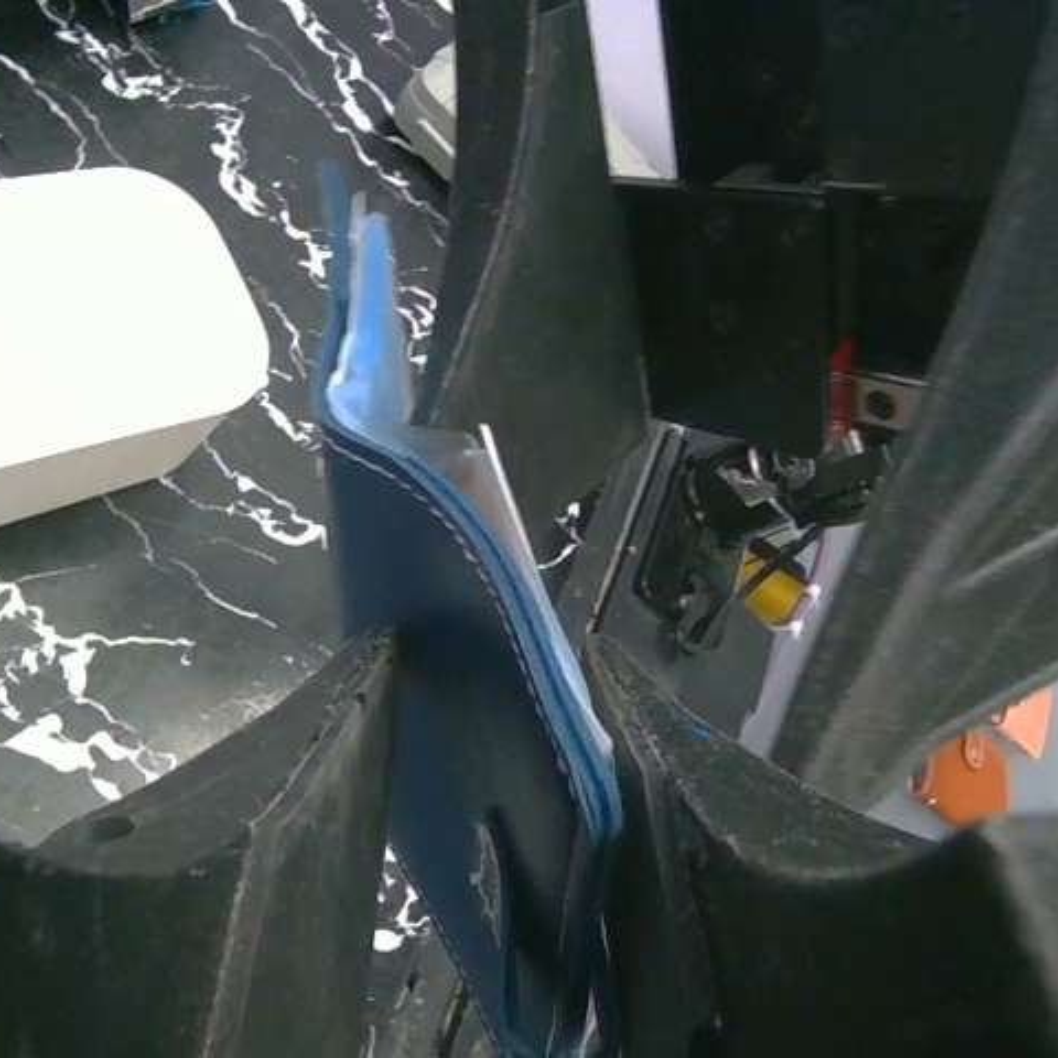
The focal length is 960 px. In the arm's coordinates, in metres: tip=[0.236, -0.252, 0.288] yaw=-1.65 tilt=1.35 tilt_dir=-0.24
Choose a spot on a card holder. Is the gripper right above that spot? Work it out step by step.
Card holder: at (505, 792)
Where the gripper would land: (56, 827)
Gap right in the picture ≈ -0.008 m, after correcting for the viewing angle (in raw pixels, the point is right of the landing spot)
Gap up in the picture ≈ -0.024 m, after correcting for the viewing angle (in raw pixels, the point is above the landing spot)
Picture right, in the arm's axes = (cos(yaw), sin(yaw)) = (cos(-1.65), sin(-1.65)) = (-0.079, -0.997)
Picture up, in the arm's axes = (-sin(yaw), cos(yaw)) = (0.997, -0.079)
Move = gap right × picture right + gap up × picture up = -0.008 × (-0.079, -0.997) + (-0.024) × (0.997, -0.079) = (-0.023, 0.010) m
New position = tip + move = (0.236, -0.252) + (-0.023, 0.010) = (0.213, -0.242) m
Distance to move = √((-0.023)² + 0.010²) = 0.025 m
Lined up (within 0.02 m)? 0.025 ≥ 0.02, so no
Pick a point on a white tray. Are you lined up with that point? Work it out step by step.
White tray: at (38, 298)
Where the gripper would land: (56, 827)
Gap right in the picture ≈ -0.048 m
Gap up in the picture ≈ 0.210 m
Picture right, in the arm's axes = (cos(yaw), sin(yaw)) = (cos(-1.65), sin(-1.65)) = (-0.079, -0.997)
Picture up, in the arm's axes = (-sin(yaw), cos(yaw)) = (0.997, -0.079)
Move = gap right × picture right + gap up × picture up = -0.048 × (-0.079, -0.997) + 0.210 × (0.997, -0.079) = (0.213, 0.031) m
New position = tip + move = (0.236, -0.252) + (0.213, 0.031) = (0.449, -0.221) m
Distance to move = √(0.213² + 0.031²) = 0.215 m
Lined up (within 0.02 m)? 0.215 ≥ 0.02, so no
